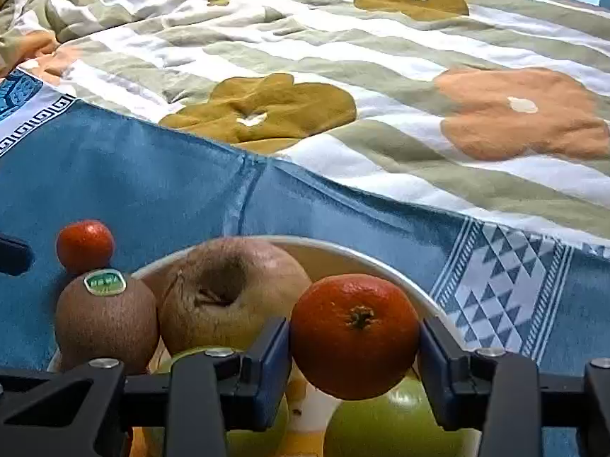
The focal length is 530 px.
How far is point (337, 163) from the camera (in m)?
0.69
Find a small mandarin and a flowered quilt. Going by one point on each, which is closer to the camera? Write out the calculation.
Small mandarin: pixel (354, 336), depth: about 12.4 cm
Flowered quilt: pixel (415, 67), depth: about 86.8 cm
Depths: 12.4 < 86.8
Answer: small mandarin
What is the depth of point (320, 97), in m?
0.80
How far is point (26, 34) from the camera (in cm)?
99.4
